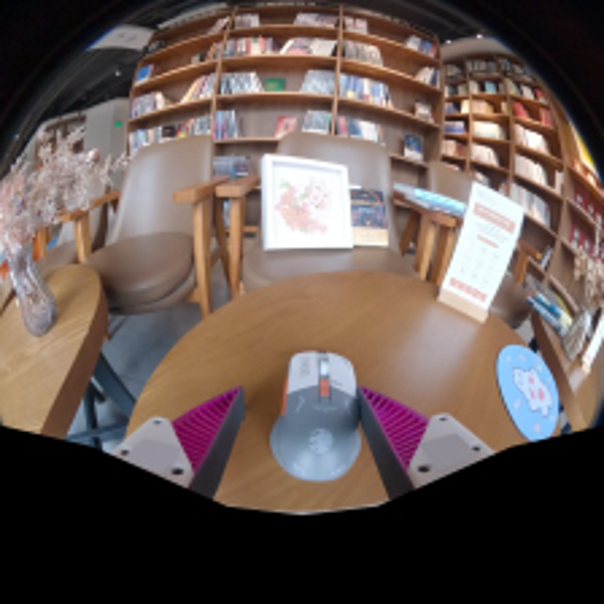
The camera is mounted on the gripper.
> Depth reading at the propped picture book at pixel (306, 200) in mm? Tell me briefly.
Roughly 673 mm from the viewpoint.
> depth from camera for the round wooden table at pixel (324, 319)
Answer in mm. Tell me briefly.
Looks like 300 mm.
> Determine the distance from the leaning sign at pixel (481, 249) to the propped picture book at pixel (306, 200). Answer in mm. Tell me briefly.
Best guess: 521 mm.
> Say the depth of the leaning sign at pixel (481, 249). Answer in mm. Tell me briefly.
Approximately 291 mm.
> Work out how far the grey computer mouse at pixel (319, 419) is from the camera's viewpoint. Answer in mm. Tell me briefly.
120 mm or so.
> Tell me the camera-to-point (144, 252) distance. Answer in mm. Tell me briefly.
638 mm or so.
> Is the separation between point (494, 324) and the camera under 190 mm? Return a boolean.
false
